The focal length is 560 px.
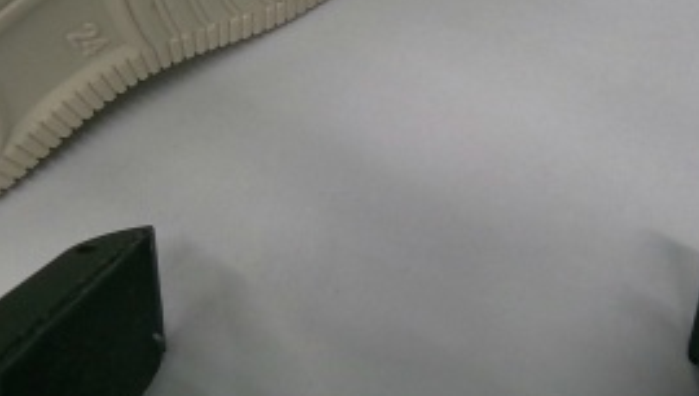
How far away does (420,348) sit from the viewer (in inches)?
3.85

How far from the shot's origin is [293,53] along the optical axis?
0.13 meters

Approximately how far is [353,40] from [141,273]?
0.08 m

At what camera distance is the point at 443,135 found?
0.385 feet

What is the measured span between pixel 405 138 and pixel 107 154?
62 mm

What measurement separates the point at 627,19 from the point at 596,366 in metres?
0.08

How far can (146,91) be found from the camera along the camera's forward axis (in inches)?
5.04

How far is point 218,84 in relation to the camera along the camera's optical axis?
12.6 centimetres

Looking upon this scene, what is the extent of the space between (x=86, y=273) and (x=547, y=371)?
0.242 feet

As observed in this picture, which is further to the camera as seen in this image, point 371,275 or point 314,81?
point 314,81

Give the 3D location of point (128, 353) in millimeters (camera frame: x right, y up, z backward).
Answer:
(-29, -20, -74)

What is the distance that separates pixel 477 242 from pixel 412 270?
0.01 meters

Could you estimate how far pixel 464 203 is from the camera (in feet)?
0.36

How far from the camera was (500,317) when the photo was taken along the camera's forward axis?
100 mm

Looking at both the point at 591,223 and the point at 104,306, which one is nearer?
the point at 104,306

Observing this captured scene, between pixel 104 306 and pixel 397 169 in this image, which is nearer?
pixel 104 306

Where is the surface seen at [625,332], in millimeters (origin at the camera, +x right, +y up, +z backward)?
(50, -24, -99)

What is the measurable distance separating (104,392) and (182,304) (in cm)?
3.8

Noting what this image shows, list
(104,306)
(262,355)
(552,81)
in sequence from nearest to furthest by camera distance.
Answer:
(104,306), (262,355), (552,81)

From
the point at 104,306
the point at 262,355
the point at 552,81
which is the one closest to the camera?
the point at 104,306

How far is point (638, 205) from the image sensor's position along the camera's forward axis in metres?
0.11

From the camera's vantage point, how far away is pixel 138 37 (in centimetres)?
11.4

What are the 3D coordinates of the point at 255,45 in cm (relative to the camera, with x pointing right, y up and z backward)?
(-2.2, 3.6, -13.2)
